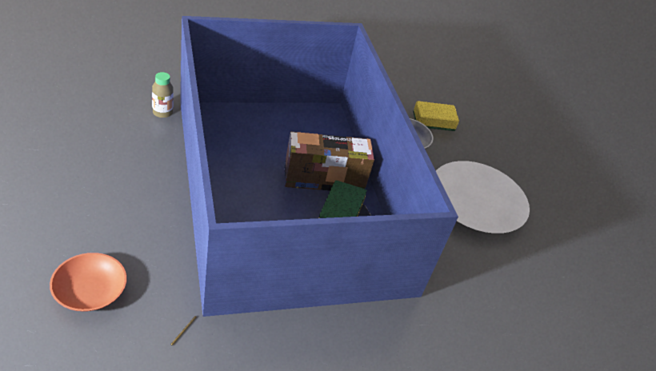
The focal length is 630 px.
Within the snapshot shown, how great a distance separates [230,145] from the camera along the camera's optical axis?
1.371 meters

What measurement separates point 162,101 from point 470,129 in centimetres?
75.5

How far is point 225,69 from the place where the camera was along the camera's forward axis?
141.4 centimetres

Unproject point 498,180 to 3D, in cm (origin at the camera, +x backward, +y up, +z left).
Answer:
(-143.0, 1.2, -38.8)

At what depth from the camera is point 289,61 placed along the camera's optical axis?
1.437m

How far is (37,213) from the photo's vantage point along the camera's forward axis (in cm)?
114.7

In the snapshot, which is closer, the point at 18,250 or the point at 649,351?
the point at 18,250

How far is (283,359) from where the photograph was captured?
102.1 centimetres

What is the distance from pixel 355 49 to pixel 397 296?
597 millimetres

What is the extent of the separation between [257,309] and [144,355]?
198mm

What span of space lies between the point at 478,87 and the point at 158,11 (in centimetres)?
90.8

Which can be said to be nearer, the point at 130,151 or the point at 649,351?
the point at 649,351

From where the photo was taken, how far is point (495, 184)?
1.426m

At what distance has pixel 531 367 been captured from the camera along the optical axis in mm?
1096

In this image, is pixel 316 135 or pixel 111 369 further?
pixel 316 135

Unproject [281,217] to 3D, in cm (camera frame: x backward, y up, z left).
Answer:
(-124.4, -6.3, 9.3)

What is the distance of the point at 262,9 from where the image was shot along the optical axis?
6.018ft
